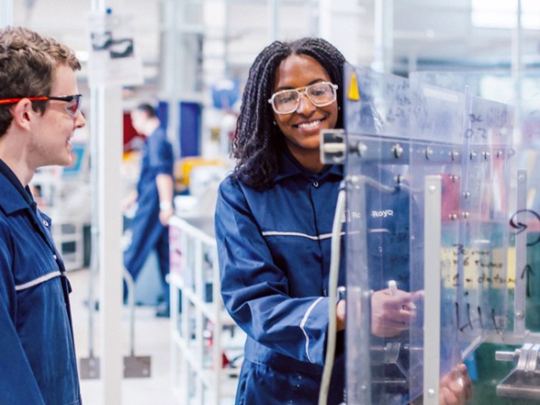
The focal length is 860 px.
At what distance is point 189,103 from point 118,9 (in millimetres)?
8544

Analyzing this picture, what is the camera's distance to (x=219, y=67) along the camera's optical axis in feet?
52.4

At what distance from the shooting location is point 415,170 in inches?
60.2

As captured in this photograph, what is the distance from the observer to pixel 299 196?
202 cm

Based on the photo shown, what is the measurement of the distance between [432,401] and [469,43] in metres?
12.2

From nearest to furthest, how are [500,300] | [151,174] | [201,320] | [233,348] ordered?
[500,300] < [201,320] < [233,348] < [151,174]

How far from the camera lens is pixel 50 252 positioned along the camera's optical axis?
1831 millimetres

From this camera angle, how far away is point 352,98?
4.55 feet

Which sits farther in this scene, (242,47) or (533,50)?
(242,47)

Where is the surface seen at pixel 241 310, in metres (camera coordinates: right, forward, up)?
(-0.06, 1.90, -0.24)

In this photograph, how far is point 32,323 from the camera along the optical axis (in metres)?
1.70

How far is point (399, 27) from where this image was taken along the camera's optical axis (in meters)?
13.6

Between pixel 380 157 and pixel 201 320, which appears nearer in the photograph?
pixel 380 157

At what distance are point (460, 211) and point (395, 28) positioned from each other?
12.2 m

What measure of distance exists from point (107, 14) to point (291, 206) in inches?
67.5

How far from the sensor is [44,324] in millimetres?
1718

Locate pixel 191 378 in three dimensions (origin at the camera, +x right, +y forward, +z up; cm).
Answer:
(-43, 470, -96)

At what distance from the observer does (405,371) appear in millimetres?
1592

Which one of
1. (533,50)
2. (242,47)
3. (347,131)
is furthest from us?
(242,47)

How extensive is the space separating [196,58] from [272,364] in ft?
35.6

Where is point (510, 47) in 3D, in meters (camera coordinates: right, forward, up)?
(3.98, 14.18, 2.57)

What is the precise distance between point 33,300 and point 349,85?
0.78m

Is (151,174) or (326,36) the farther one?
(151,174)
